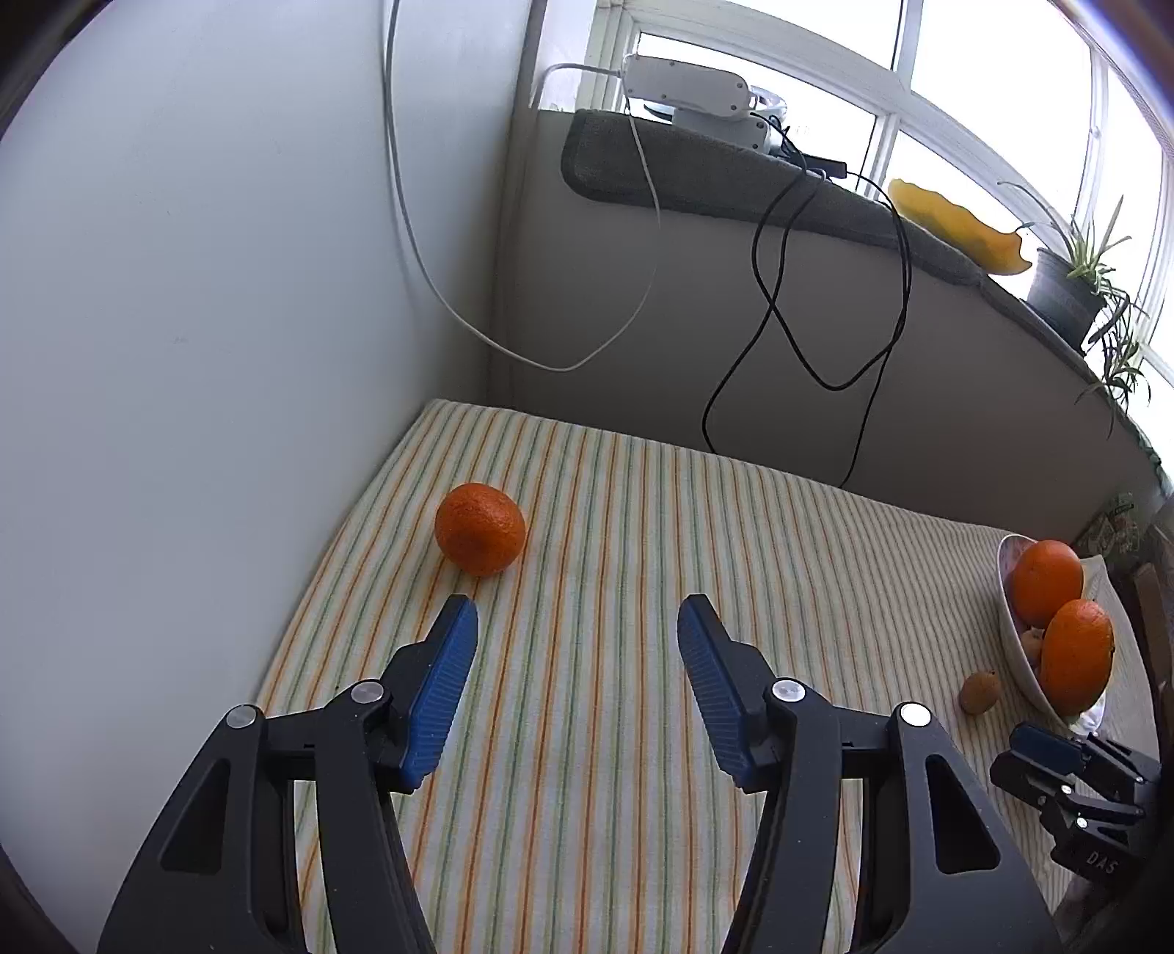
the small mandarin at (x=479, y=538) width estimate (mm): 38
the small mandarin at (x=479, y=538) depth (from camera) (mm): 168
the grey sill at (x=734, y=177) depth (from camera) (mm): 290
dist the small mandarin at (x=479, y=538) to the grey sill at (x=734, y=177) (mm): 343
